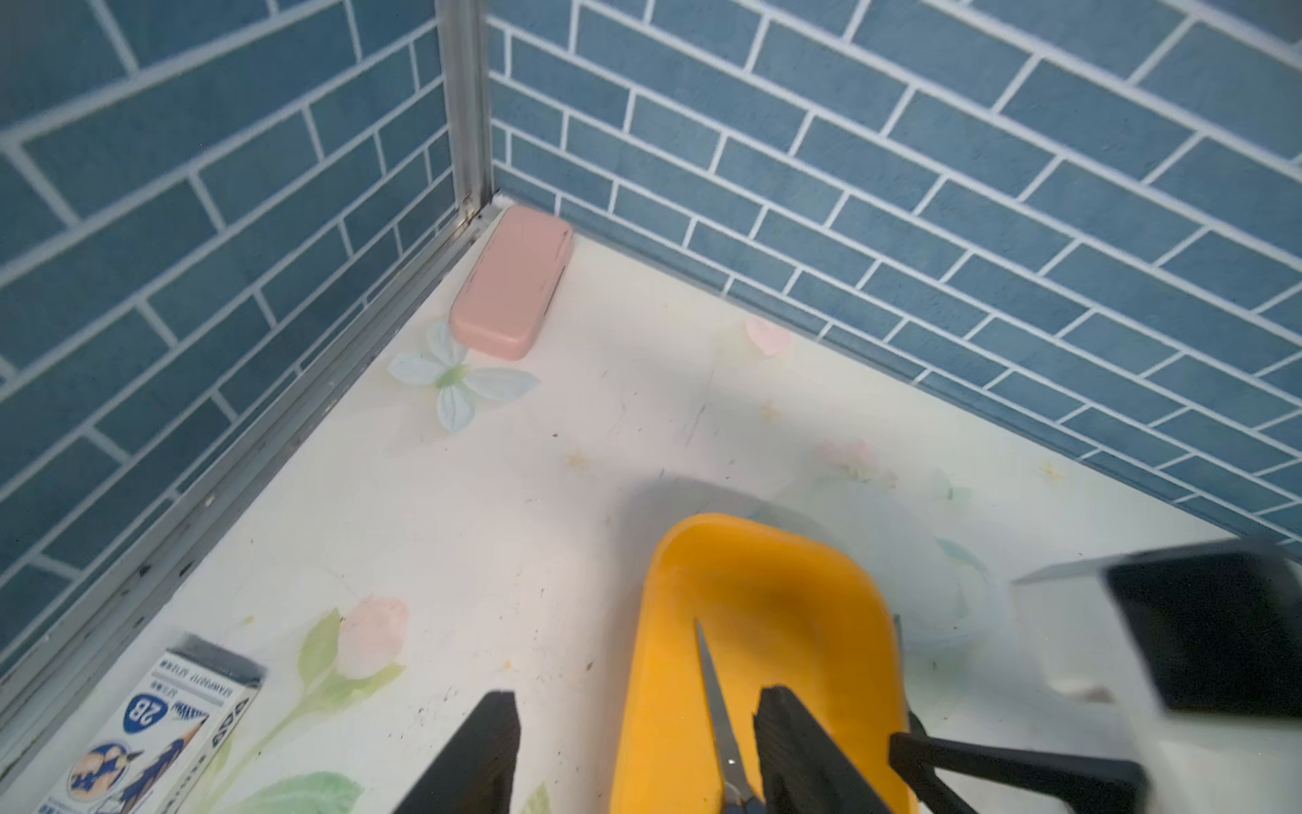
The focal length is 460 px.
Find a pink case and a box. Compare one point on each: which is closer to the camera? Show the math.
Pink case: at (504, 298), depth ~ 40.2 cm
Box: at (137, 770), depth ~ 22.1 cm
Comparison: 22.1 < 40.2
Answer: box
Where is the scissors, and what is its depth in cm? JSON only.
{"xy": [721, 727], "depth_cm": 28.9}
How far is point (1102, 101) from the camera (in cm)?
32.7
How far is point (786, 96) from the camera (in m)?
0.39
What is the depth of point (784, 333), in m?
0.50
